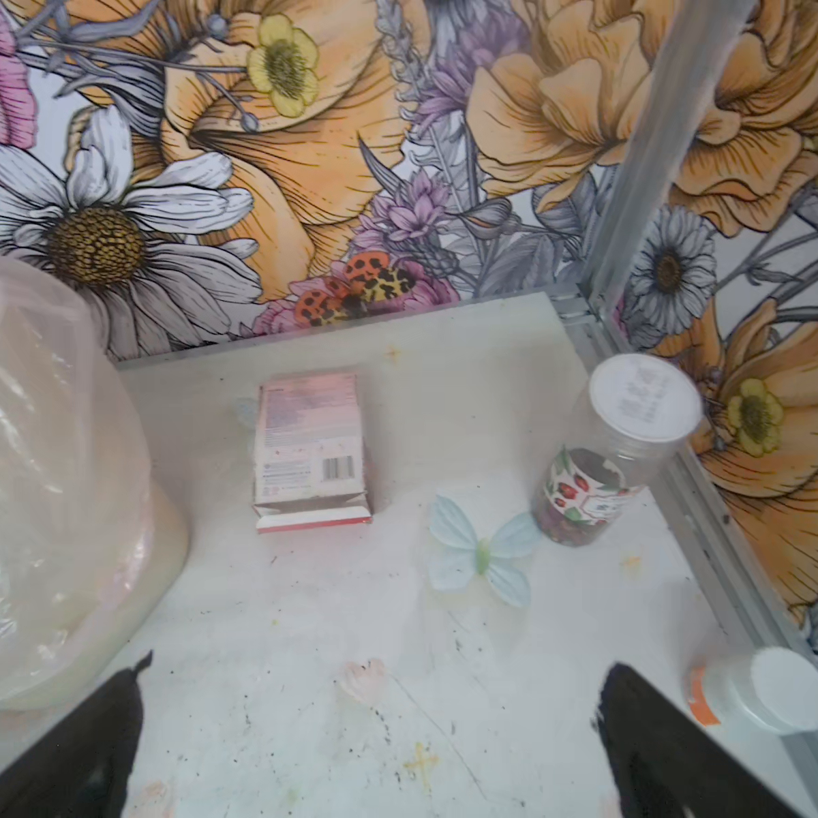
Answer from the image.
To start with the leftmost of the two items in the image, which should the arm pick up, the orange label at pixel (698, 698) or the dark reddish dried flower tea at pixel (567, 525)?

The dark reddish dried flower tea.

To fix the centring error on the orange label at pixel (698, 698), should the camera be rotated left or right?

Right.

